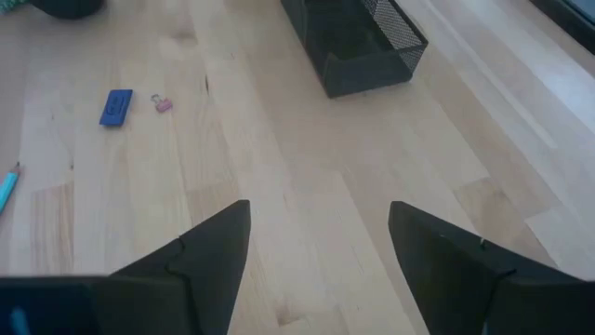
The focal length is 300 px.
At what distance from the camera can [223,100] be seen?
0.326 meters

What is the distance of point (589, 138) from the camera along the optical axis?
32.0cm

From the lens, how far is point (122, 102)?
31.2 cm

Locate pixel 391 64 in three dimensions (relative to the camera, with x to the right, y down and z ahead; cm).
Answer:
(10.0, -10.6, 31.5)

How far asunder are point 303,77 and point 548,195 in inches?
10.73

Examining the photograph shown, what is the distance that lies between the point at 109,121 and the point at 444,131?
345 millimetres

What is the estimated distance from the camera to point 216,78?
0.342m

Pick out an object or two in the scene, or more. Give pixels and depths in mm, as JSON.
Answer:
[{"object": "purple block", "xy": [116, 107], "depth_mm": 308}]

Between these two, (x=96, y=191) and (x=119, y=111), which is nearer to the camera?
(x=96, y=191)

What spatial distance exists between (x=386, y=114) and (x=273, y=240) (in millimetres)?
180

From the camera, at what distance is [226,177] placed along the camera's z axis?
27.8 centimetres

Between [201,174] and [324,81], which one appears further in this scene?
[324,81]

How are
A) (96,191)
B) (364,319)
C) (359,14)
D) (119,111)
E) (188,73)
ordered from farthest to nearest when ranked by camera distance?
1. (359,14)
2. (188,73)
3. (119,111)
4. (96,191)
5. (364,319)

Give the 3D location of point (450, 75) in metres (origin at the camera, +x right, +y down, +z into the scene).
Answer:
(0.185, -0.108, 0.358)

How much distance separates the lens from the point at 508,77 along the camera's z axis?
1.185ft

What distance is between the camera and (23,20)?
14.88 inches

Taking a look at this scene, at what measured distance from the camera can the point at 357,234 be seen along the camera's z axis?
256 millimetres

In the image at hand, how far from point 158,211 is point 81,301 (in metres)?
0.244
